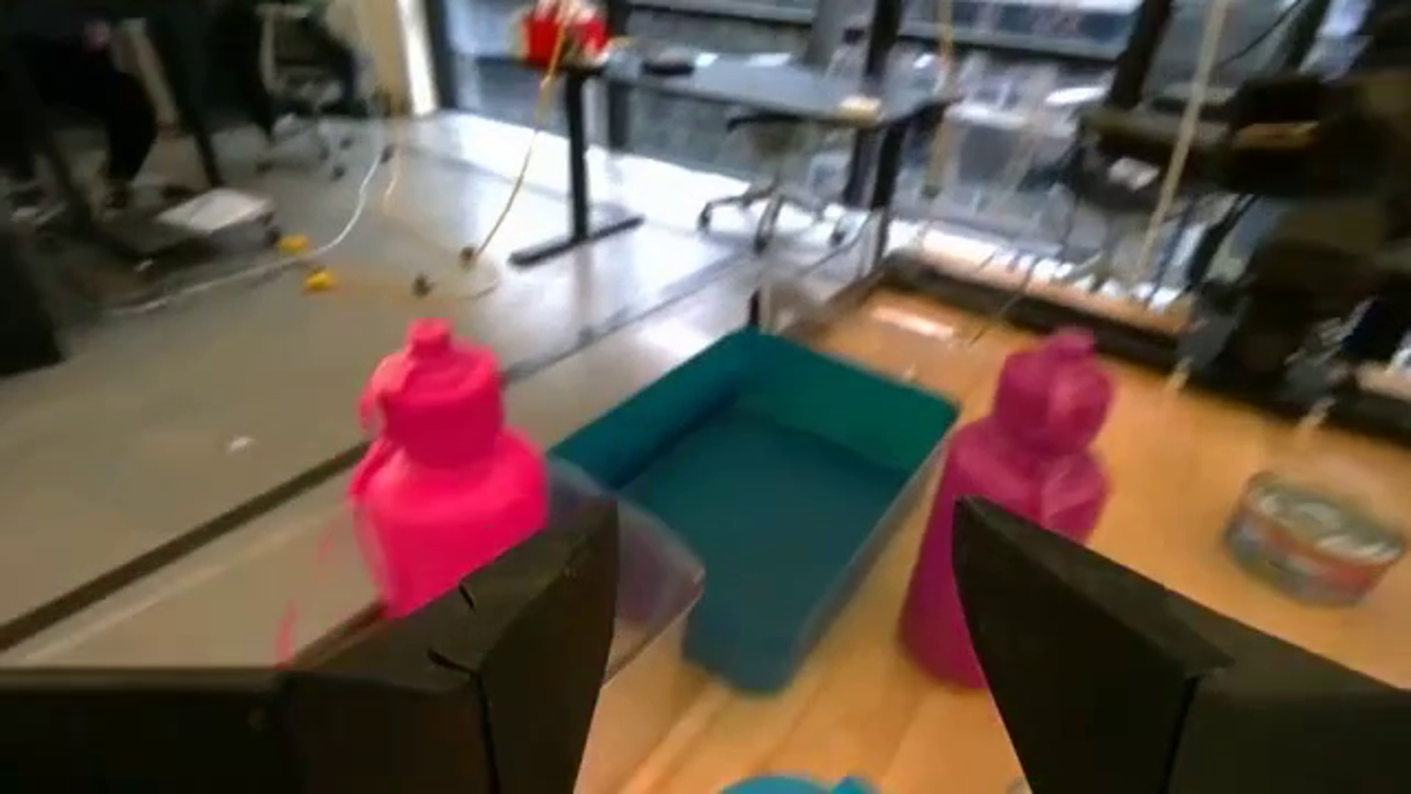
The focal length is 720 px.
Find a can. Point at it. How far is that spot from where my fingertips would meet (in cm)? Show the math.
Where the fingertips would meet: pixel (778, 529), depth ≈ 11.0 cm
Can: pixel (1312, 537), depth ≈ 42.1 cm
Ahead = object depth − fingertip depth = 42.1 − 11.0 = 31.1 cm
Right of the fingertips ≈ 34.8 cm
Down from the fingertips ≈ 6.0 cm
Straight-line distance = √(ahead² + right² + down²) = √(31.1² + 34.8² + 6.0²) = 47.1 cm
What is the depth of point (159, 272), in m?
2.58
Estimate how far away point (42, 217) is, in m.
2.74
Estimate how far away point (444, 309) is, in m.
2.47
